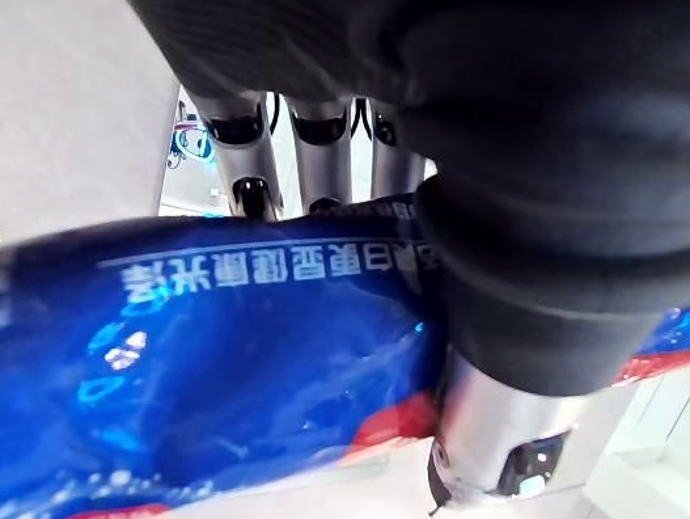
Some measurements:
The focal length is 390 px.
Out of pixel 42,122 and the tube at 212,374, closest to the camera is the tube at 212,374.
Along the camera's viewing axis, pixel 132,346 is 0.07m out.
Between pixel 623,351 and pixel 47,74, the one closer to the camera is pixel 623,351.
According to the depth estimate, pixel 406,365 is 0.08m from the camera.
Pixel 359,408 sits 0.08m from the camera.
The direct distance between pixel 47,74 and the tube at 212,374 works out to 0.52m.
